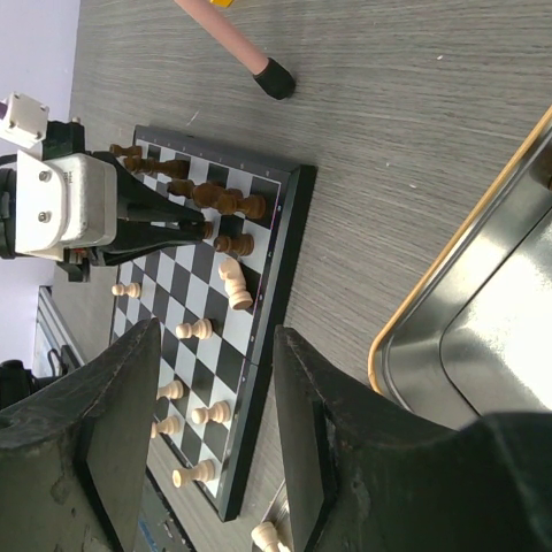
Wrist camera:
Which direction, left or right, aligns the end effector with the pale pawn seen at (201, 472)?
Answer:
left
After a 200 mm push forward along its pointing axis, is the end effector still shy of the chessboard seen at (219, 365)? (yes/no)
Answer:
no
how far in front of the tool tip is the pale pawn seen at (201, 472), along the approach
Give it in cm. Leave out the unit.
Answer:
5.1
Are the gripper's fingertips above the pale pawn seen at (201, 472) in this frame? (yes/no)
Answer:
yes
